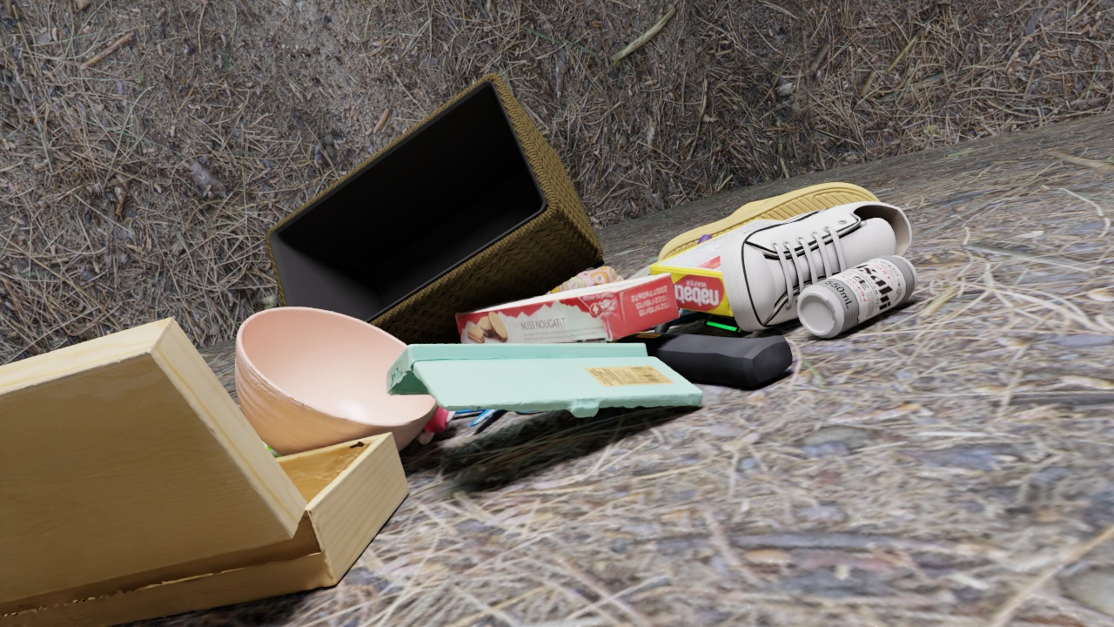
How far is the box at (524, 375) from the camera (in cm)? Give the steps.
Opposite edges: (387, 387), (699, 389)
Real size across the line of sight ≈ 21.5 cm
Apparent size = √((699 − 387)² + (389 − 387)²) = 312 px
Focal length ≈ 800 px
Depth = focal length × real size ÷ apparent size = 800 × 21.5 ÷ 312 = 55.1 cm
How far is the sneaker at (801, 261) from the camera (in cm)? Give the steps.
Opposite edges: (724, 287), (911, 238)
Real size across the line of sight ≈ 17.2 cm
Apparent size = √((911 − 724)² + (287 − 238)²) = 193 px
Depth = focal length × real size ÷ apparent size = 800 × 17.2 ÷ 193 = 71.3 cm
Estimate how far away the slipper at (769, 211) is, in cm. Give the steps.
Opposite edges: (658, 255), (874, 194)
Real size across the line of sight ≈ 26.4 cm
Apparent size = √((874 − 658)² + (255 − 194)²) = 224 px
Depth = focal length × real size ÷ apparent size = 800 × 26.4 ÷ 224 = 94.3 cm
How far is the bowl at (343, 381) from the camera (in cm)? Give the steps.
Opposite edges: (237, 399), (434, 399)
Real size across the line of sight ≈ 14.7 cm
Apparent size = 434 − 237 = 197 px
Depth = focal length × real size ÷ apparent size = 800 × 14.7 ÷ 197 = 59.7 cm
